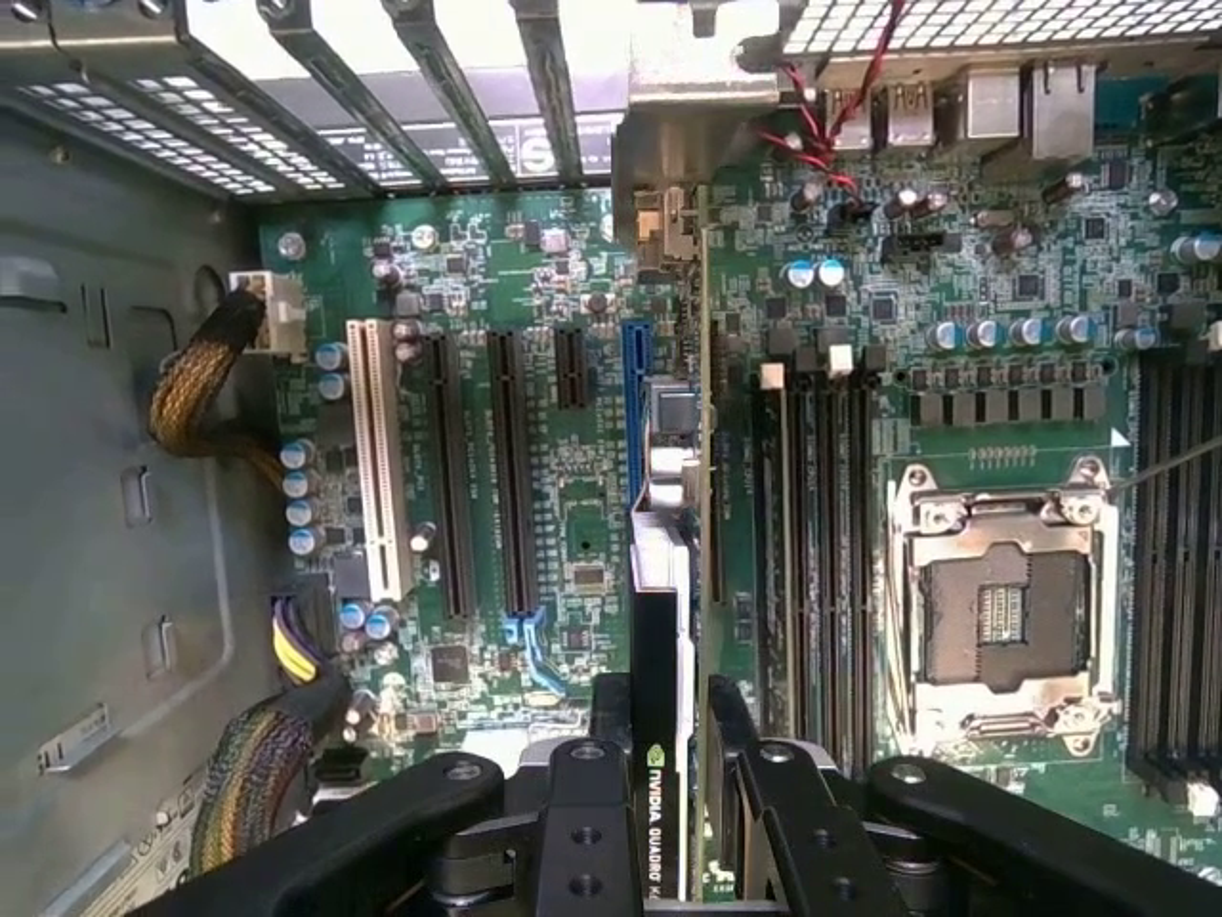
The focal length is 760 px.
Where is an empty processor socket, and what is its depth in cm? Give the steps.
Location: (997, 612)
Opposite edges: (1001, 735), (1004, 491)
Size in pixels = sqrt((1004 - 1001)**2 + (735 - 491)**2) = 244 px
Physical size ~ 8.3 cm
Distance from the camera = focal length * physical size / size in pixels = 760 * 8.3 / 244 = 25.9 cm
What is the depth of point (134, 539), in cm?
17.9
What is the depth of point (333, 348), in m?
0.229
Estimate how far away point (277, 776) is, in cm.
17.4
